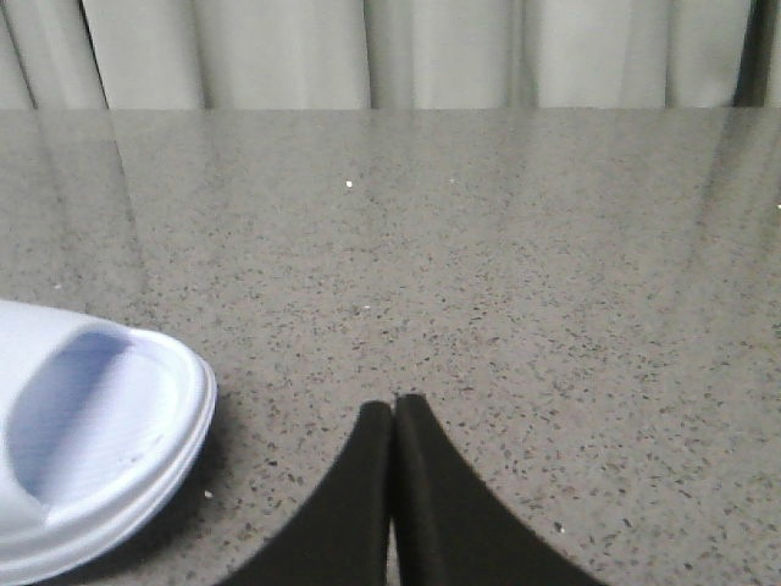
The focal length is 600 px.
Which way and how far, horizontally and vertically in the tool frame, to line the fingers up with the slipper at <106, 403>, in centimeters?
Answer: 9.6 left, then 3.9 down
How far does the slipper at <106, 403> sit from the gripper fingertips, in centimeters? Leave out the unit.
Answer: 13.0
